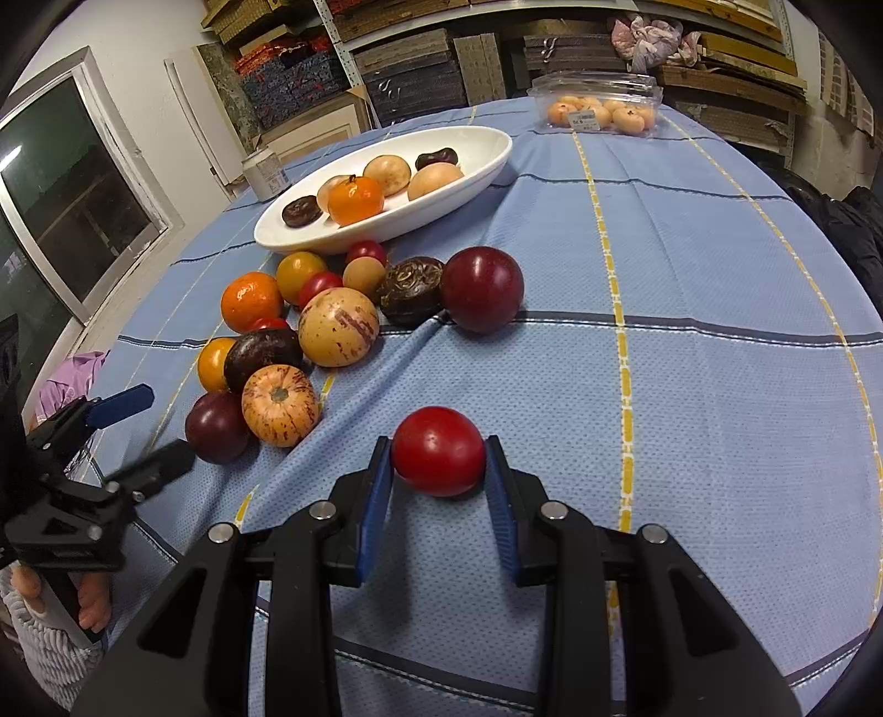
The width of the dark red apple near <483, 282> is 3.9 cm.
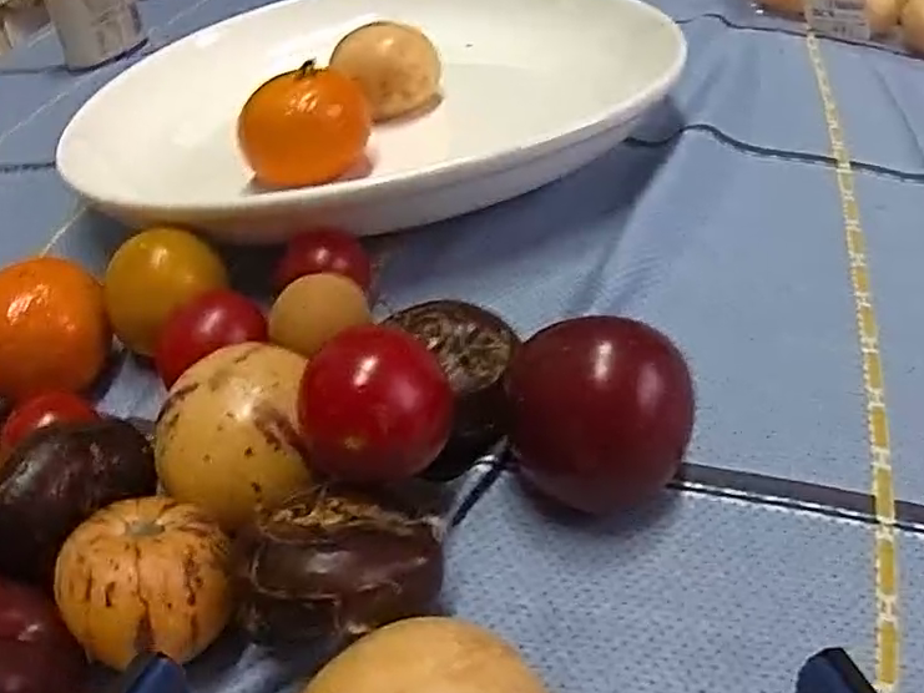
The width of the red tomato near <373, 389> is 3.0 cm.
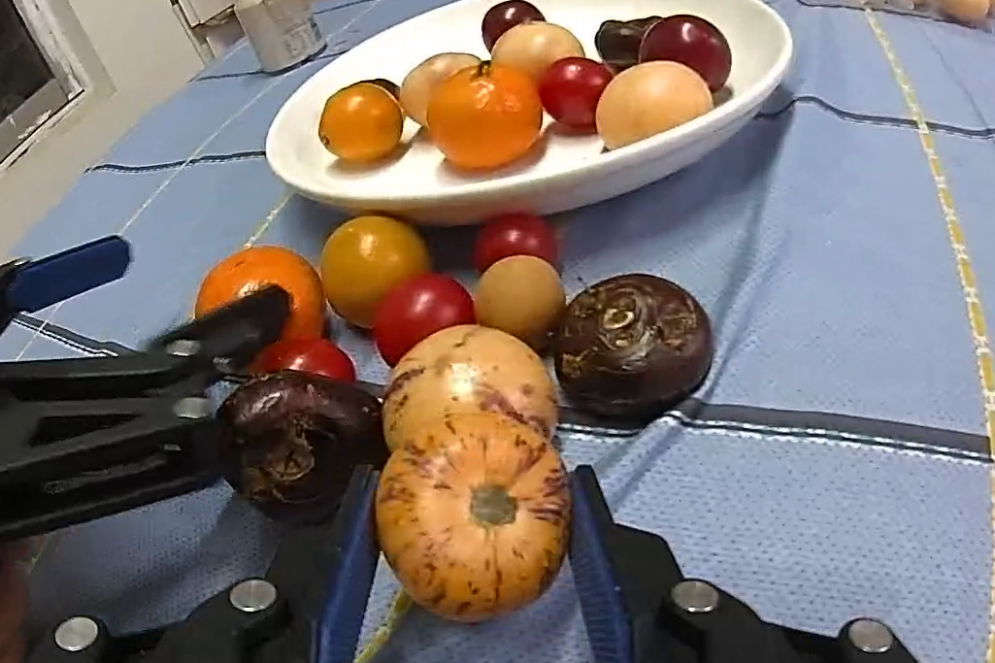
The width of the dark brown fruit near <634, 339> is 4.2 cm.
